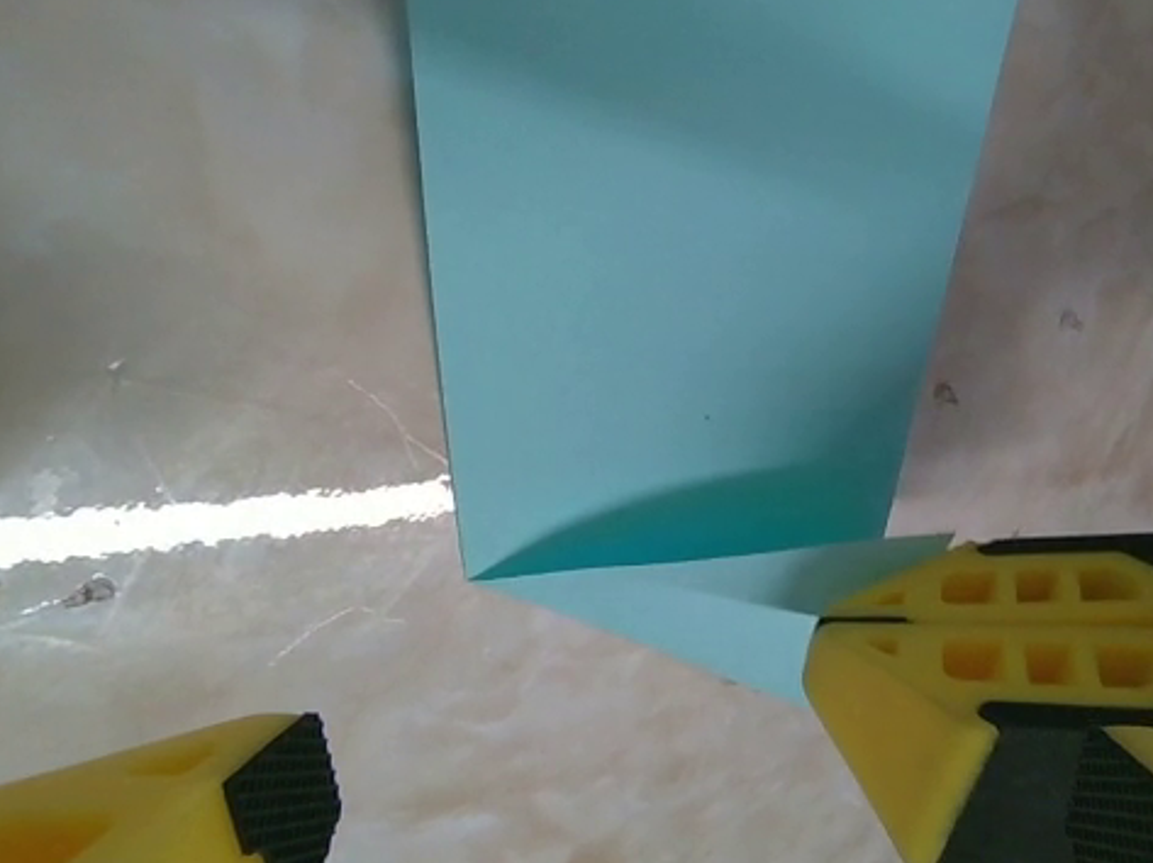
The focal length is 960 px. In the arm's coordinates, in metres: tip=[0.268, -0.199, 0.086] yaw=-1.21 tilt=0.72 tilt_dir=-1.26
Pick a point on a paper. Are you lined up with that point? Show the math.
Paper: pixel (703, 118)
Spot straight below the gripper: (380, 474)
Error right in the picture ≈ 0.054 m
Error up in the picture ≈ 0.046 m
Picture right, in the arm's axes = (cos(yaw), sin(yaw)) = (cos(-1.21), sin(-1.21)) = (0.353, -0.936)
Picture up, in the arm's axes = (-sin(yaw), cos(yaw)) = (0.936, 0.353)
Move = error right * picture right + error up * picture up = 0.054 * (0.353, -0.936) + 0.046 * (0.936, 0.353) = (0.062, -0.034) m
Goal = tip + move = (0.268, -0.199) + (0.062, -0.034) = (0.330, -0.233) m
Length of the move = sqrt(0.062^2 + (-0.034)^2) = 0.071 m
Lined up (within 0.02 m)? 0.071 >= 0.02, so no
